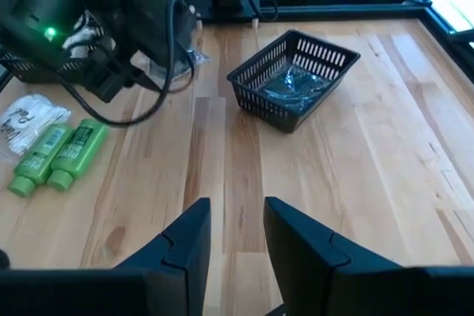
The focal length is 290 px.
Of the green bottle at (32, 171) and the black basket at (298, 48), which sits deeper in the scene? The black basket.
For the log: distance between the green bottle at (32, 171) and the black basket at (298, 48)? 39.6 cm.
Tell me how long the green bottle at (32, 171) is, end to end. 9.7 cm.
